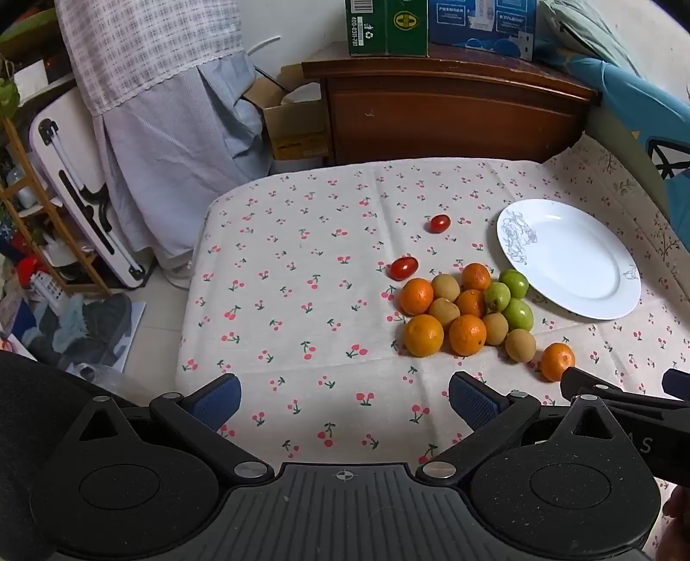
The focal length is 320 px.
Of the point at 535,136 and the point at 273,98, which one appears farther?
the point at 273,98

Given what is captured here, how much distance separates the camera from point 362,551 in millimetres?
40

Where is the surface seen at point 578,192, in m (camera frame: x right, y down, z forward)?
(0.375, -0.170, 0.401)

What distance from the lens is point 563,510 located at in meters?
0.04

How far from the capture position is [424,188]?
1.367 feet

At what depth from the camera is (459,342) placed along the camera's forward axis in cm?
24.6

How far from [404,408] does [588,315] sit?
0.683 feet

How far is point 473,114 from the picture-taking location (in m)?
0.43

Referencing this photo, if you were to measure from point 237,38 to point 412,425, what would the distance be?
0.76 meters

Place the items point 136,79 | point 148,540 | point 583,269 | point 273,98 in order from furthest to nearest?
point 273,98
point 136,79
point 583,269
point 148,540

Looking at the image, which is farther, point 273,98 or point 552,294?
point 273,98

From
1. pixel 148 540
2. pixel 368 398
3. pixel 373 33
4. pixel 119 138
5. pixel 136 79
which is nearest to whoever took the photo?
pixel 148 540

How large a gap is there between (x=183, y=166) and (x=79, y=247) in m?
0.40

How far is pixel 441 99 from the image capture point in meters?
0.42

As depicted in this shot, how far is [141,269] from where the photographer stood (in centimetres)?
81.2

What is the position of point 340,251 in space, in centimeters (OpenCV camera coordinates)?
(-0.6, -5.1, 35.1)

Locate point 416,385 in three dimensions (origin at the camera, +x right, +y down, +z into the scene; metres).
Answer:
(0.056, 0.070, 0.246)

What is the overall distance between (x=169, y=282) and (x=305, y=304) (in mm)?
696

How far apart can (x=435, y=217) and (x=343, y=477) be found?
1.112 ft

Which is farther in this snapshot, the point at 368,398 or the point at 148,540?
the point at 368,398

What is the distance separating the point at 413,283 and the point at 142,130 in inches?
22.92

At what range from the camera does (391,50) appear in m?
0.36

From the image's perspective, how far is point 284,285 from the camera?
0.33 meters
